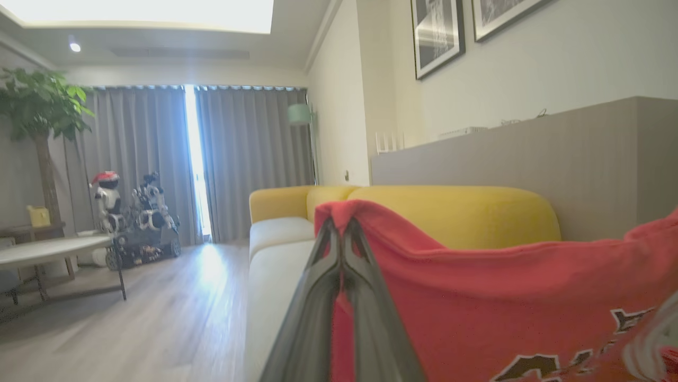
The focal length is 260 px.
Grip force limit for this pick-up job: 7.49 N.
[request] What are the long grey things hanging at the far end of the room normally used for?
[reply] Blocking light and giving privacy
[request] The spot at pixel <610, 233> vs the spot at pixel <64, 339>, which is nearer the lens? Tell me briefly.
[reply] The spot at pixel <610, 233> sits closer.
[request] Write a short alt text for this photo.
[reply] A gripper holds red fabric beside a sofa in a living room with drawn curtains.
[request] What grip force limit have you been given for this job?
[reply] 7.49 N
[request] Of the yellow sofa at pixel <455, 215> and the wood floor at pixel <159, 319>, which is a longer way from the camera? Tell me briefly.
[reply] That would be the wood floor.
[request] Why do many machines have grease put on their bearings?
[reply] Grease reduces friction and wear so the moving parts turn smoothly and last longer.
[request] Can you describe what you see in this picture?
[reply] My gripper is pinching a red cloth with lettering on it next to a yellow and pale sofa, with a plant, a low table, robot-like machines and grey curtains farther back.
